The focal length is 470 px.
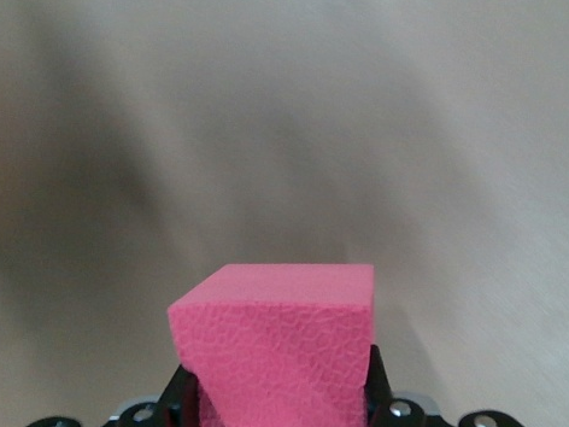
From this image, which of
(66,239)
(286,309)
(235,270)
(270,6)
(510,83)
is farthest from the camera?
(66,239)

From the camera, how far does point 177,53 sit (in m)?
0.255

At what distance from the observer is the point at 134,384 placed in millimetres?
269

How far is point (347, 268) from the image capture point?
0.597ft

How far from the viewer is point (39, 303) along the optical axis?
28.7 cm

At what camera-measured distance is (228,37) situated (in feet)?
0.807

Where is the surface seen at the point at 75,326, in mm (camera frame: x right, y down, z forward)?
(-121, 65, 280)

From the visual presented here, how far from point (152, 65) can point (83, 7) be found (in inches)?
2.31

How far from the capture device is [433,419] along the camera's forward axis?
117mm

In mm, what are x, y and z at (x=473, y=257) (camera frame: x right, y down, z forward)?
(88, 21, 213)

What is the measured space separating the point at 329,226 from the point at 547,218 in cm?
10.1

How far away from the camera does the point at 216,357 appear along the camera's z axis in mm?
137

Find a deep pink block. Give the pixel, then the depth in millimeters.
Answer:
[274, 358], 134 millimeters

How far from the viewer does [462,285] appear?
8.45 inches

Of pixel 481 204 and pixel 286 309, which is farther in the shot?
pixel 481 204

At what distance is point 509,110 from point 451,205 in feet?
0.167

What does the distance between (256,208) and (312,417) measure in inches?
5.03

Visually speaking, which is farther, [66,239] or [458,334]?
[66,239]
